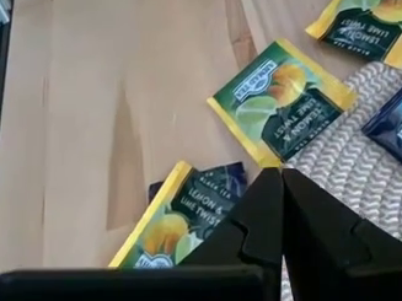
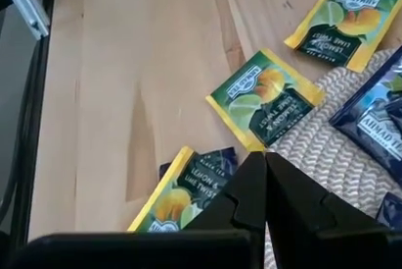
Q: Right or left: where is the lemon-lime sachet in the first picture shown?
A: Right.
